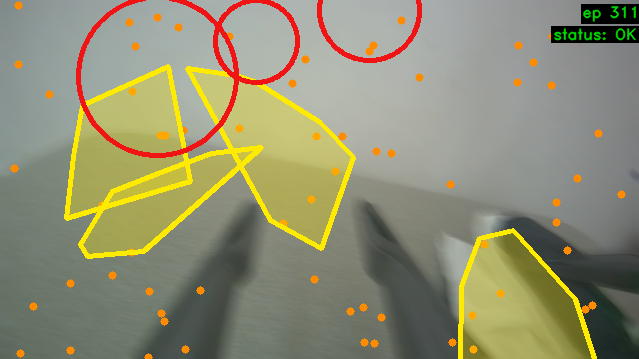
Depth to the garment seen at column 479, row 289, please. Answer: 23.0 cm
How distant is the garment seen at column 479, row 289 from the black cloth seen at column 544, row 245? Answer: 7.0 cm
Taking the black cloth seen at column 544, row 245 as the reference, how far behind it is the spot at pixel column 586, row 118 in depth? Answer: 36.8 cm
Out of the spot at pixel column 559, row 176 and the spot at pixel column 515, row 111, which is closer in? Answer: the spot at pixel column 515, row 111
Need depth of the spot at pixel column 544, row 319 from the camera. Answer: 19.5 cm
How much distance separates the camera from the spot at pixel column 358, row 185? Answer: 41.1 cm
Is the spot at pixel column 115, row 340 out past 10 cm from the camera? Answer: yep
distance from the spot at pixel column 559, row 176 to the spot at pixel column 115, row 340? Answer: 96.6 cm
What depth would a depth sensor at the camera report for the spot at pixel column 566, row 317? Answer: 17.8 cm
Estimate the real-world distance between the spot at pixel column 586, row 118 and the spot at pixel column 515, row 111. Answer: 20.4 cm
